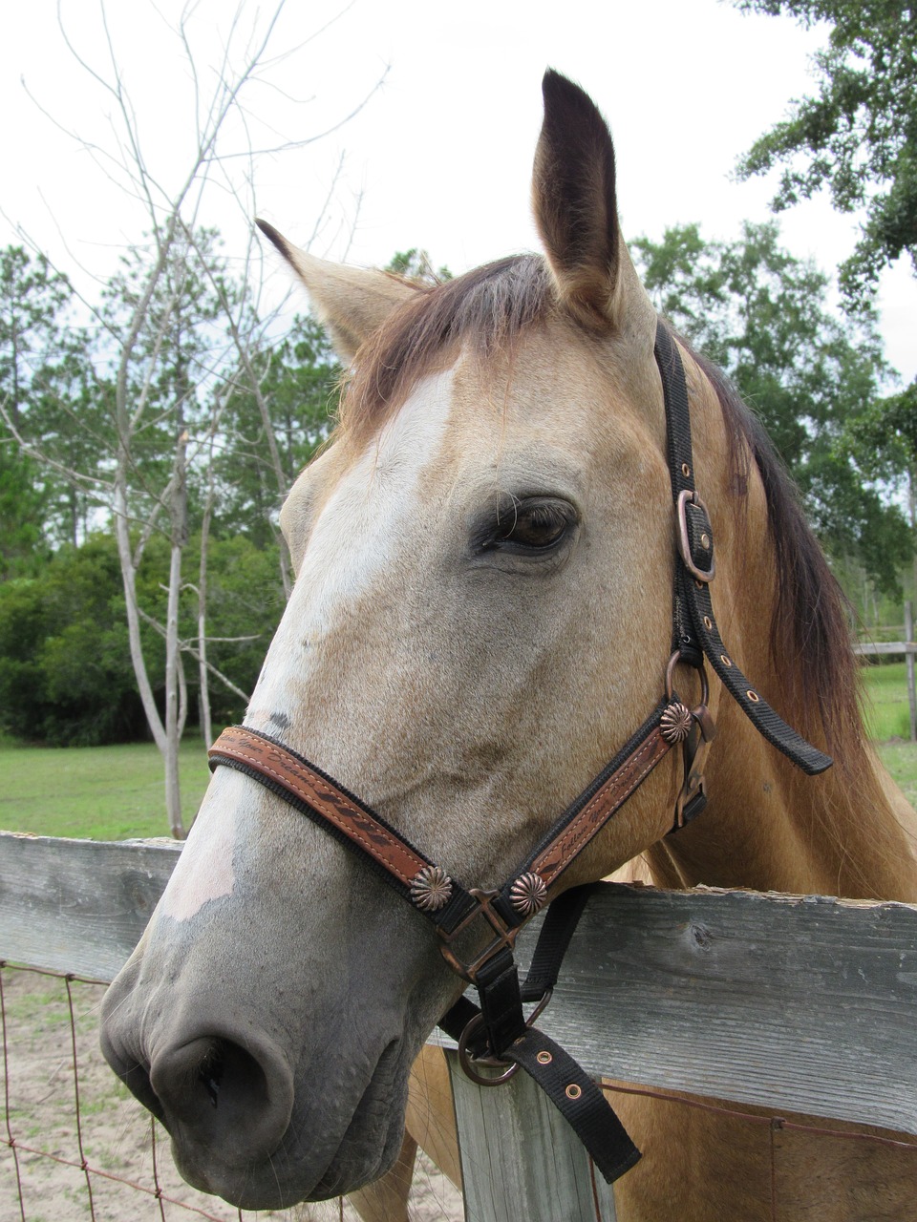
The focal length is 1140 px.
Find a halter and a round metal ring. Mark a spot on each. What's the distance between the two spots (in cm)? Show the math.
Halter: pixel (564, 836), depth ≈ 66.8 cm
Round metal ring: pixel (487, 1062), depth ≈ 66.2 cm
Gap in the image plane ≈ 13.8 cm
Depth gap = 66.8 - 66.2 = 0.6 cm
Distance = √(gap in the image plane² + depth gap²) = √(13.8² + 0.6²) = 13.8 cm
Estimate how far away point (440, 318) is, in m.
0.776
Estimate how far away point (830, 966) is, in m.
0.613
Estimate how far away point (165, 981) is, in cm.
57.6
